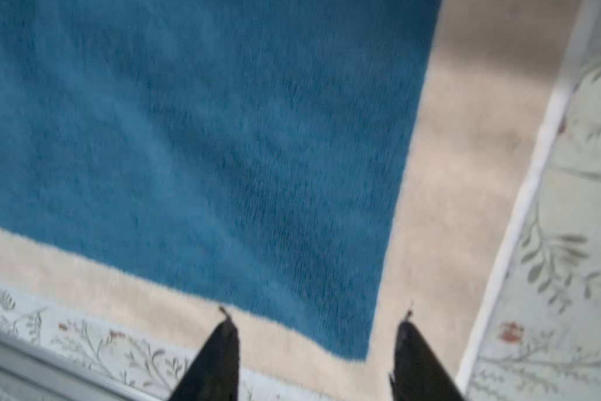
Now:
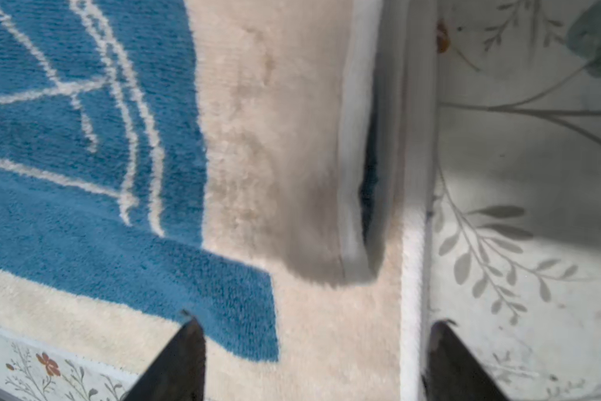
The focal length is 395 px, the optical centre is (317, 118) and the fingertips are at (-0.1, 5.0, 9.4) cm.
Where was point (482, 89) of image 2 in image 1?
[580, 161]
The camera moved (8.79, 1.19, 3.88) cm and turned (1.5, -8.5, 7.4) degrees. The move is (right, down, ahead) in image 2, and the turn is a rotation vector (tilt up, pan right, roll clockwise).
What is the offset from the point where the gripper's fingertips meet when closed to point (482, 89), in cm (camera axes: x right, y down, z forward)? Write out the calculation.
Match in image 1: (580, 161)
Lens distortion: small
Corrected for the turn = (580, 161) rotated by (-1.5, 8.5, -7.4) degrees = (680, 135)
Parallax in x = 680 − 482 = 198 px
Pixels from centre = 680 − 317 = 363 px
Depth = (focal length × move right − pixels from centre × move ahead) / parallax = (395 × 8.79 − 363 × 3.88) / 198 = (3472.05 − 1408.44) / 198 = 2063.61 / 198 = 10.4 cm
Right of the camera = (x − centre x) × depth / focal length = (482 − 317) × 10.4 / 395 = 4.3 cm
Down from the camera = (y − centre y) × depth / focal length = (89 − 118) × 10.4 / 395 = -0.8 cm
From the fingertips = (right, down, depth) − fingertips = (4.3, -0.8, 10.4) − (-0.1, 5.0, 9.4) = (4.4, -5.8, 1.0) cm
Between the fingers? no
